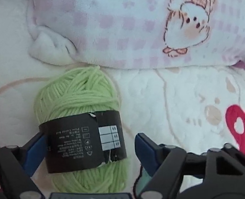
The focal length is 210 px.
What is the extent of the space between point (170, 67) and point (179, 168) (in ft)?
0.801

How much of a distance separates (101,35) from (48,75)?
0.074 meters

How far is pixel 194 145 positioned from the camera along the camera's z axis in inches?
11.22

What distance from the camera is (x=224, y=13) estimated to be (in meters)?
0.290

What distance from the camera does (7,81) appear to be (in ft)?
0.642

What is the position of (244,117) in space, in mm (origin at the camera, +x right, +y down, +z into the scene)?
(249, 38, 367)

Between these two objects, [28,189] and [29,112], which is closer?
[28,189]

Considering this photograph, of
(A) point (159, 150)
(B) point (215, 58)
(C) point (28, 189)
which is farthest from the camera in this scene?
(B) point (215, 58)

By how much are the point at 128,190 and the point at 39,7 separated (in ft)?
0.767

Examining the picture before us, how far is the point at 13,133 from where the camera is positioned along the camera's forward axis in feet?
0.610

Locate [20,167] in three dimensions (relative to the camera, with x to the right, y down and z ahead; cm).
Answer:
(-4.2, 3.0, 7.7)

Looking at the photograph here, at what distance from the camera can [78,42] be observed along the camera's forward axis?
0.215 metres

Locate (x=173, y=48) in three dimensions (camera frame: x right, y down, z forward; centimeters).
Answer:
(7.4, -7.2, 28.2)

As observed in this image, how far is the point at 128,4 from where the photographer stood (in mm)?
207

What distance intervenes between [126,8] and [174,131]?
0.170 metres

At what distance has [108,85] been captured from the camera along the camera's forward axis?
181mm

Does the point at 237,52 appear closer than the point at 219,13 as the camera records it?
No

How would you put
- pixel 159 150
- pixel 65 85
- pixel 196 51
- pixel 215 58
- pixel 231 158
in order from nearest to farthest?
pixel 231 158 < pixel 159 150 < pixel 65 85 < pixel 196 51 < pixel 215 58

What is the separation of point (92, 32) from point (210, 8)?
0.187m

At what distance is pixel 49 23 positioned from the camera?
0.209m

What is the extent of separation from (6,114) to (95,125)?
10.2 cm

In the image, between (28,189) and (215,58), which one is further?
(215,58)

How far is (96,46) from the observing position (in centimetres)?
22.3
